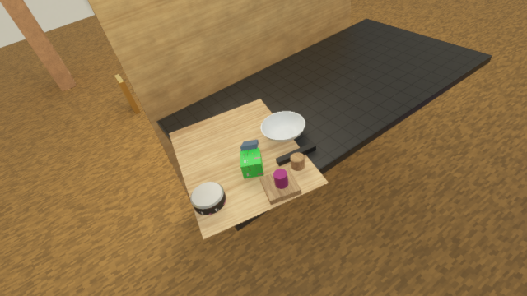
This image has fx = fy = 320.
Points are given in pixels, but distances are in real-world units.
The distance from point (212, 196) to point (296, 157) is 9.3 in.
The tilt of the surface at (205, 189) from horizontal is 0 deg.
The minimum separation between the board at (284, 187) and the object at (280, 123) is 3.6 in.
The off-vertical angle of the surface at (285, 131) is 90 deg.
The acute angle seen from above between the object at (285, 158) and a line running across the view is 24 deg.
